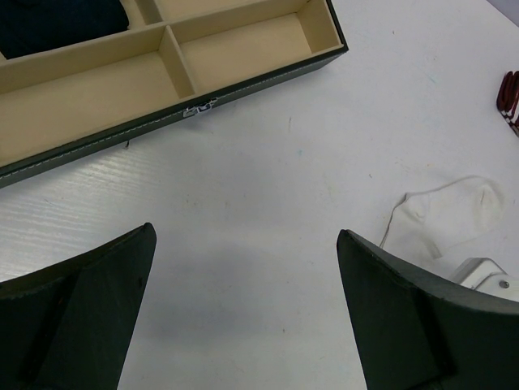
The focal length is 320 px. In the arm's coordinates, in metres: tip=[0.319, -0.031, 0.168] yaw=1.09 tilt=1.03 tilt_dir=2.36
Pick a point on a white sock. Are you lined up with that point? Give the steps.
White sock: at (433, 221)
Going straight down, the gripper lands at: (177, 227)
Error right in the picture ≈ 0.348 m
Error up in the picture ≈ 0.008 m
Picture right, in the arm's axes = (cos(yaw), sin(yaw)) = (cos(1.09), sin(1.09)) = (0.462, 0.887)
Picture up, in the arm's axes = (-sin(yaw), cos(yaw)) = (-0.887, 0.462)
Move = error right · picture right + error up · picture up = 0.348 · (0.462, 0.887) + 0.008 · (-0.887, 0.462) = (0.154, 0.312) m
New position = tip + move = (0.319, -0.031) + (0.154, 0.312) = (0.473, 0.281) m
Distance to move = √(0.154² + 0.312²) = 0.348 m
Lined up (within 0.02 m)? 0.348 ≥ 0.02, so no
